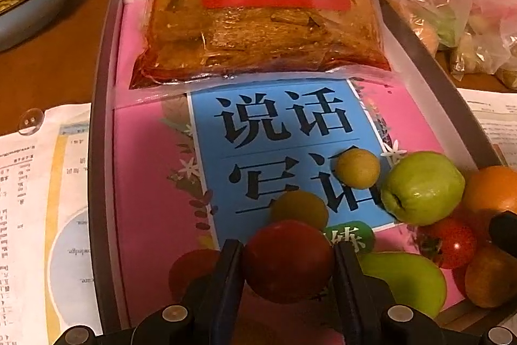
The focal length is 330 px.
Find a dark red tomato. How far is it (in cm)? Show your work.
Location: (287, 261)
Edges: (276, 222), (299, 300)
Apparent size = √((299 - 276)² + (300 - 222)²) = 81 px
Actual size ≈ 2.8 cm
Distance = focal length · actual size / apparent size = 330 · 2.8 / 81 = 11.4 cm
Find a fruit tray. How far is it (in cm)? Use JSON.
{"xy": [185, 173], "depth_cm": 17.0}
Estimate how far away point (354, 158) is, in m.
0.175
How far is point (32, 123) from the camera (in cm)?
17.2
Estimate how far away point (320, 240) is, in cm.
11.2
